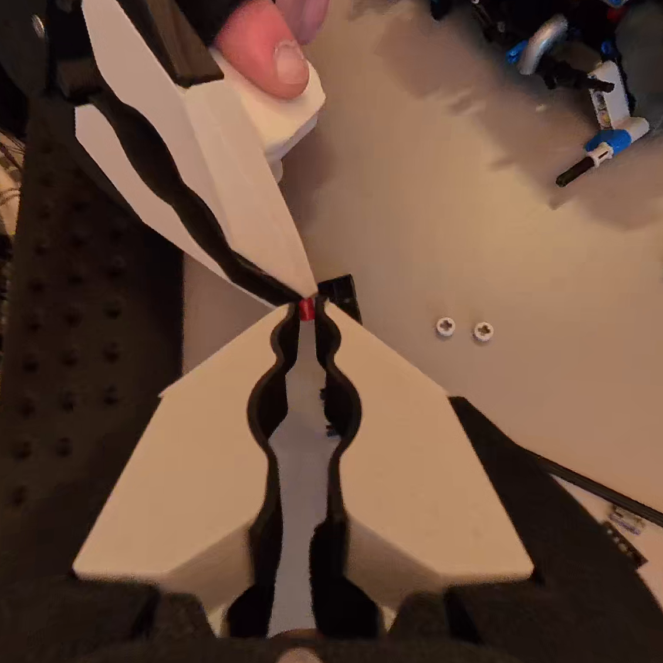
I'm trying to tell which is farther from the camera, point (149, 17) or point (298, 621).
1) point (149, 17)
2) point (298, 621)
=> 2
What's the distance to point (105, 195) from the camera position?
1) 60 millimeters
2) 154 millimeters
3) 96 millimeters
4) 248 millimeters
=> 4
Need depth of point (633, 433) from the camera.
1) 94 millimeters
2) 179 millimeters
=> 2
Taking point (422, 564) as the reference, how far behind it is point (538, 403) in depth?
1) 125 millimeters
2) 67 millimeters
3) 234 millimeters
=> 1
